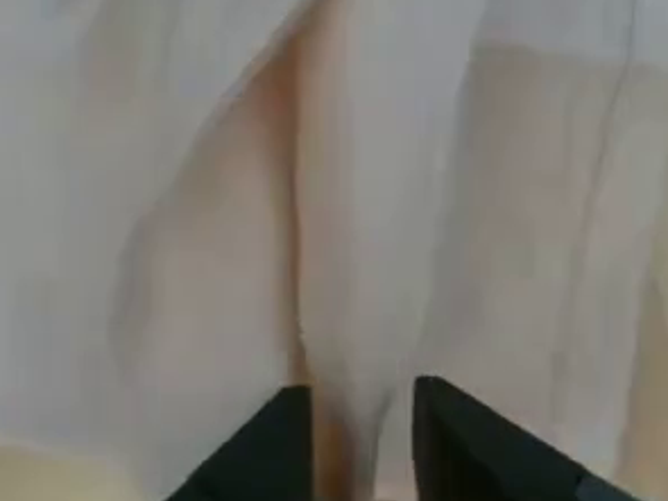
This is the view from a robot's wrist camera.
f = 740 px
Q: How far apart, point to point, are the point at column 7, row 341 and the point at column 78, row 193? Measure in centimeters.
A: Taking depth into account, the point at column 7, row 341 and the point at column 78, row 193 are 4.0cm apart.
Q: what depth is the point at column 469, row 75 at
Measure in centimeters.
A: The estimated depth of the point at column 469, row 75 from the camera is 16.3cm.
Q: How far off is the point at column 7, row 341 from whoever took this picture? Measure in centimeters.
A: Along the camera's viewing axis, the point at column 7, row 341 is 17.1cm out.
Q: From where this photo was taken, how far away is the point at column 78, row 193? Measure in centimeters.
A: The camera is separated from the point at column 78, row 193 by 17.1cm.
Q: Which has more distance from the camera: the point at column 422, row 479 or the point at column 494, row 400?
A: Between the point at column 494, row 400 and the point at column 422, row 479, the more distant from the lens is the point at column 494, row 400.
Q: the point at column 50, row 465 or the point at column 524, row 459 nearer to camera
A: Out of the point at column 50, row 465 and the point at column 524, row 459, closest to the camera is the point at column 524, row 459.
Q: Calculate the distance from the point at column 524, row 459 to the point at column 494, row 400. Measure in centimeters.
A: The estimated distance from the point at column 494, row 400 to the point at column 524, row 459 is 8.5cm.
